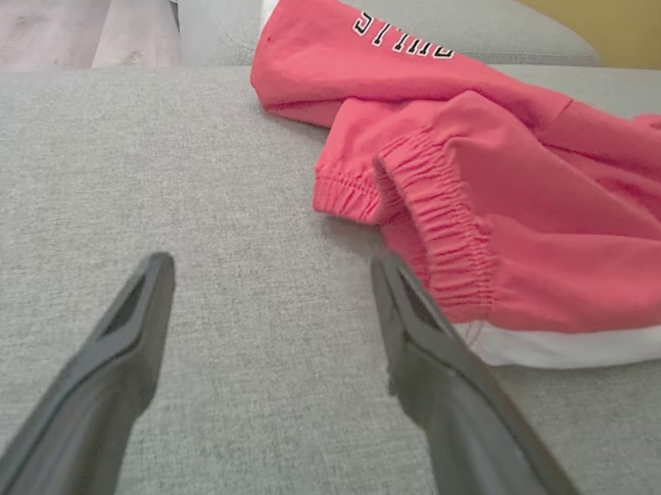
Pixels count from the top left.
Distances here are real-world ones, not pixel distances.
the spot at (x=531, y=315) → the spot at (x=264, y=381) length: 8.5 cm.
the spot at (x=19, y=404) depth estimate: 14.1 cm.
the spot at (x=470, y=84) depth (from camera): 23.6 cm.
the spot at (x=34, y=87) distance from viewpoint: 31.8 cm.
